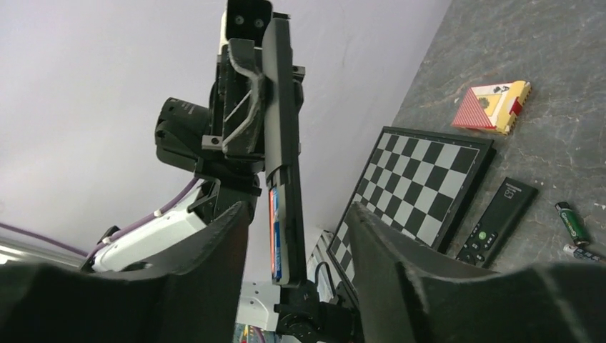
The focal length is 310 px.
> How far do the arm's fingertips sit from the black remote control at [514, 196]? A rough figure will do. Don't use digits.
Thirty centimetres
